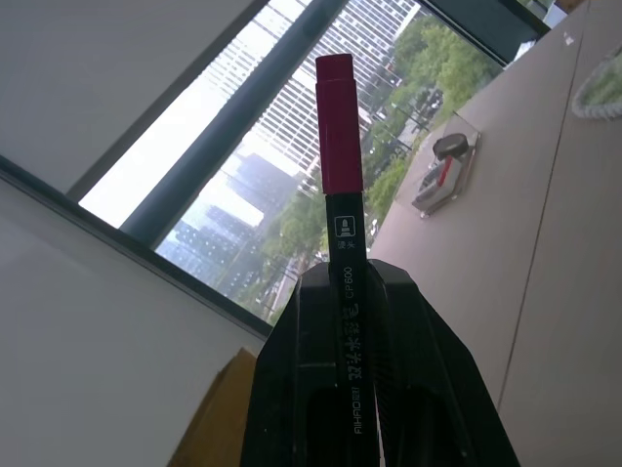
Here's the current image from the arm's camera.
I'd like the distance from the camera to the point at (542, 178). 343 mm or so.
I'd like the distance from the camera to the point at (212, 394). 384 mm or so.
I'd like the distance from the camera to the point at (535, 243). 297 mm or so.
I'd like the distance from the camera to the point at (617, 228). 238 mm or so.
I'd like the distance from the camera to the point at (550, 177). 334 mm or so.
